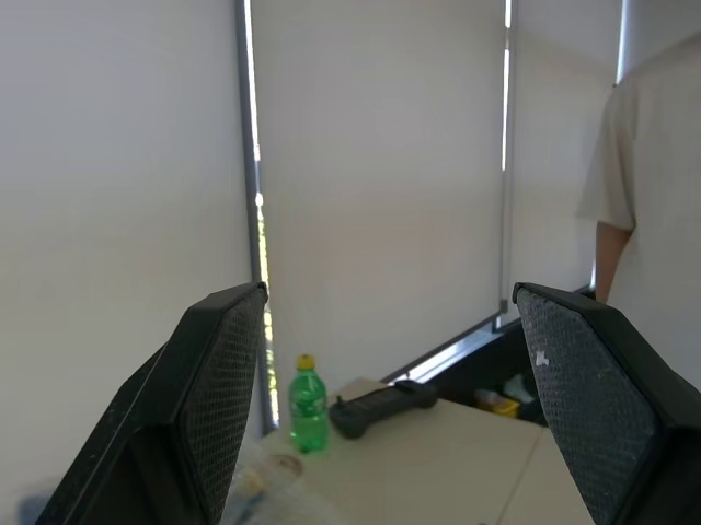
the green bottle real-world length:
16 centimetres.
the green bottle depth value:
68 centimetres.
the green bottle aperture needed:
6 centimetres.
